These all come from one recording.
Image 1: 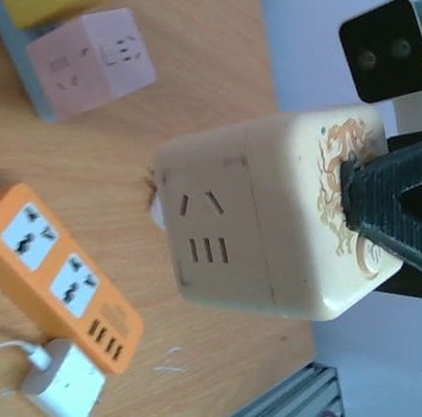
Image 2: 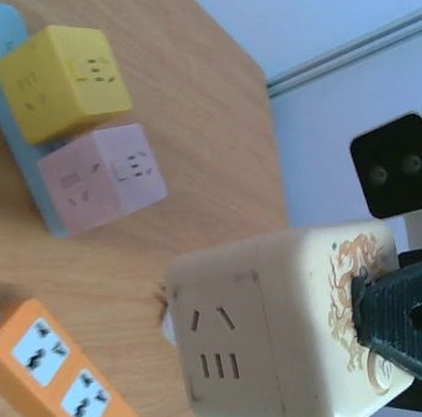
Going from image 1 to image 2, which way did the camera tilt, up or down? up
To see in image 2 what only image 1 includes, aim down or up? down
